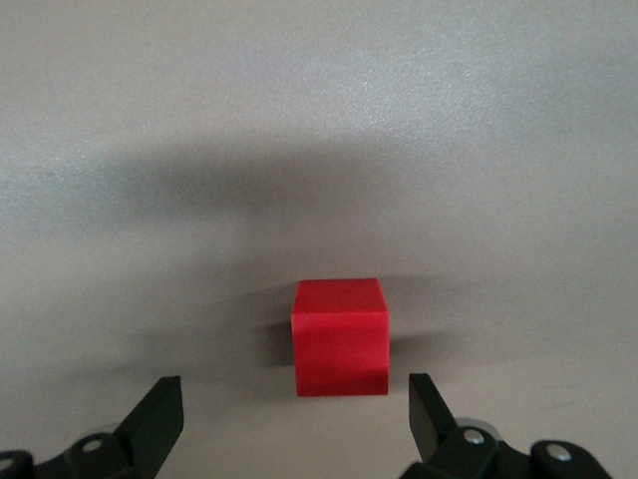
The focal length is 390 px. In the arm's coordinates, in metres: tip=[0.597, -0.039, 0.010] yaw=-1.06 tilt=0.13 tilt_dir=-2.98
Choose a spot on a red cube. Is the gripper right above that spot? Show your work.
Red cube: at (340, 314)
Where the gripper would land: (299, 360)
Error right in the picture ~ 0.019 m
Error up in the picture ~ 0.036 m
Picture right, in the arm's axes = (cos(yaw), sin(yaw)) = (cos(-1.06), sin(-1.06)) = (0.489, -0.872)
Picture up, in the arm's axes = (-sin(yaw), cos(yaw)) = (0.872, 0.489)
Move = error right * picture right + error up * picture up = 0.019 * (0.489, -0.872) + 0.036 * (0.872, 0.489) = (0.041, 0.001) m
Goal = tip + move = (0.597, -0.039) + (0.041, 0.001) = (0.638, -0.038) m
Distance to move = sqrt(0.041**2 + 0.001**2) = 0.041 m
Lined up (within 0.02 m)? 0.041 >= 0.02, so no
